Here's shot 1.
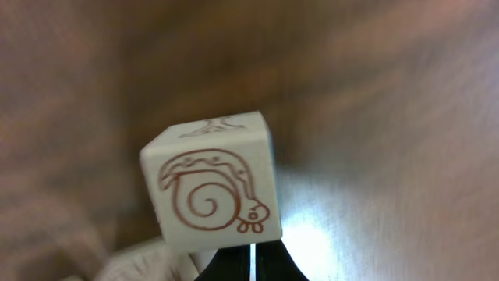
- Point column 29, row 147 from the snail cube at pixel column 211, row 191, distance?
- 74 millimetres
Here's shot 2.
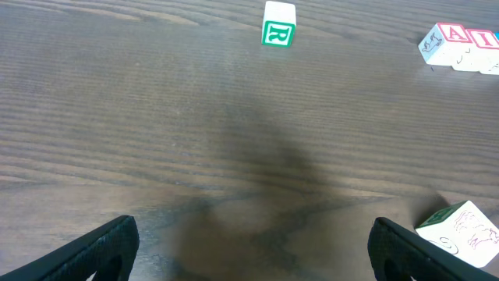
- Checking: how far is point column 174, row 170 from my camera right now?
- 190 millimetres
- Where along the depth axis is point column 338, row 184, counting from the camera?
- 197 millimetres
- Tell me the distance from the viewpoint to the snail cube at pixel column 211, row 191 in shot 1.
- 61 millimetres
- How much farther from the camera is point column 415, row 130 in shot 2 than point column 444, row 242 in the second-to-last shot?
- 126 millimetres
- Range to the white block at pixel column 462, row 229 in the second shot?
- 158 millimetres
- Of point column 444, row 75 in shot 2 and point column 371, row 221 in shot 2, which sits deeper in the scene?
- point column 444, row 75 in shot 2
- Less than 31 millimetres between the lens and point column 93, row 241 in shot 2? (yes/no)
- no
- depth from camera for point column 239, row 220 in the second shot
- 177 millimetres
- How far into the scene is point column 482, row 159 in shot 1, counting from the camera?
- 94 millimetres
